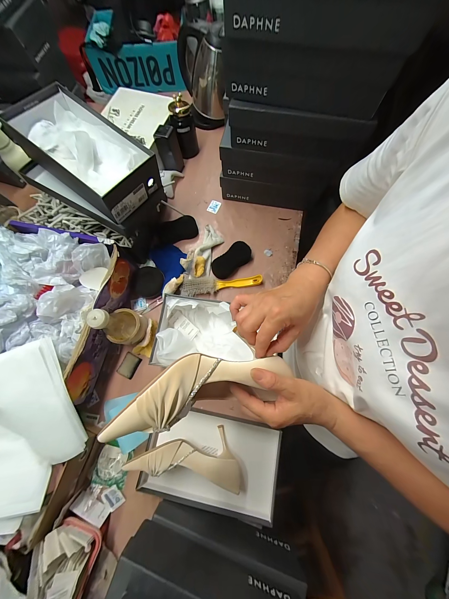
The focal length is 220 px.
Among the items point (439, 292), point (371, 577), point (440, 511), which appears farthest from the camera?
point (371, 577)

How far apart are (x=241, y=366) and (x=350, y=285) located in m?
0.17

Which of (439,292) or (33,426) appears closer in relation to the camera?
(439,292)

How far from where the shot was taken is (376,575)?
923 mm

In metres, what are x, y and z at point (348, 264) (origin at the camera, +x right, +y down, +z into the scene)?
(0.146, -0.041, 0.255)

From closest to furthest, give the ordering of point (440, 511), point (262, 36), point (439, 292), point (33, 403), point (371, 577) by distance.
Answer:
point (439, 292) < point (440, 511) < point (262, 36) < point (33, 403) < point (371, 577)

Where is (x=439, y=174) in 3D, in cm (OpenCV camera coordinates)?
(17.9, -10.4, 18.0)

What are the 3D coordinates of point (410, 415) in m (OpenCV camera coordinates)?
(0.166, 0.103, 0.193)

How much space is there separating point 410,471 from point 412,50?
1.903 feet

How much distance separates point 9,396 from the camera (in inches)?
15.94

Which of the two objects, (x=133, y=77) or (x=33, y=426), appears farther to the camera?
(x=133, y=77)

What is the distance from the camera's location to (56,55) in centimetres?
67.8

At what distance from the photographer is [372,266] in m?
0.22

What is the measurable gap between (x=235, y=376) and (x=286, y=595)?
16.61 inches

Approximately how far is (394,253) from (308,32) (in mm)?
387

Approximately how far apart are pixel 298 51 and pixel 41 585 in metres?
1.02

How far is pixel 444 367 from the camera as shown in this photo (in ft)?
0.57

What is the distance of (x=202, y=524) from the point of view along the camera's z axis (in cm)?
43.4

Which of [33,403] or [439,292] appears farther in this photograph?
[33,403]

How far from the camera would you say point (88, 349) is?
0.51 metres

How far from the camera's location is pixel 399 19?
0.30 m

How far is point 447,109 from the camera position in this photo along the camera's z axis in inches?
6.97

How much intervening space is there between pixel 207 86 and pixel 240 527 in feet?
3.98
